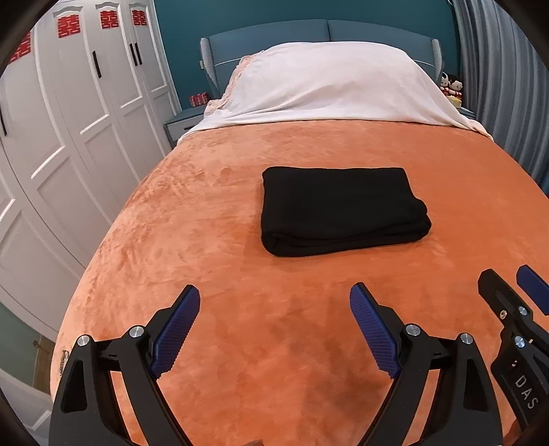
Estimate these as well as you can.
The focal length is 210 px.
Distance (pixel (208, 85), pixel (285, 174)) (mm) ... 1682
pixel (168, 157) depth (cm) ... 73
